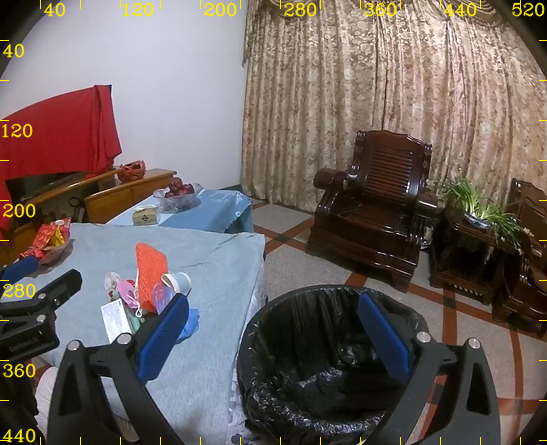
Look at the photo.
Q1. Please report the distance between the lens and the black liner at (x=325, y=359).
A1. 1.3 feet

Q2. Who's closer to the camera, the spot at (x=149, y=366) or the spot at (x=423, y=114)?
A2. the spot at (x=149, y=366)

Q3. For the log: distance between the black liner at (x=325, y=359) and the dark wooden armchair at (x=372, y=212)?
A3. 4.3 feet

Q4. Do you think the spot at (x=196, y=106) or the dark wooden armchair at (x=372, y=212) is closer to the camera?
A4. the dark wooden armchair at (x=372, y=212)

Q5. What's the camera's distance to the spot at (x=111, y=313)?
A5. 1.0 feet

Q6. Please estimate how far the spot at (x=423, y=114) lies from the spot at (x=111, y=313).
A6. 7.4 feet

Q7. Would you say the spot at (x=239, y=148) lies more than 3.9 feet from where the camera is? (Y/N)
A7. Y

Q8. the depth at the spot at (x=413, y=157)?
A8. 4.5 feet

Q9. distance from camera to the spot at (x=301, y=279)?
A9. 4.3 feet

